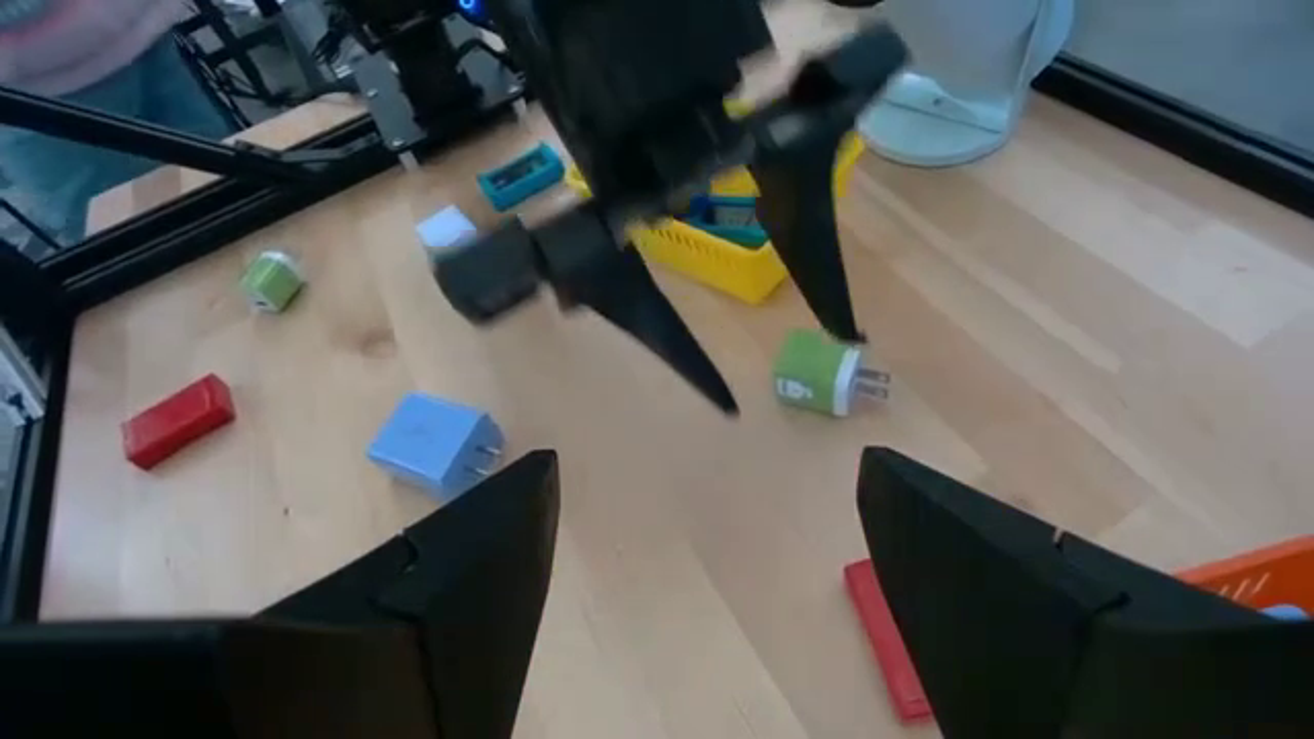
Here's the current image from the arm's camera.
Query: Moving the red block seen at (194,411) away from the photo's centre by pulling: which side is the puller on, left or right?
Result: left
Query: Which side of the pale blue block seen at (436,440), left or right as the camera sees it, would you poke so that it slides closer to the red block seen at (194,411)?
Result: right
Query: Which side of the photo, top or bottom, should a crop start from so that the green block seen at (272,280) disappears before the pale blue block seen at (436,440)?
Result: top
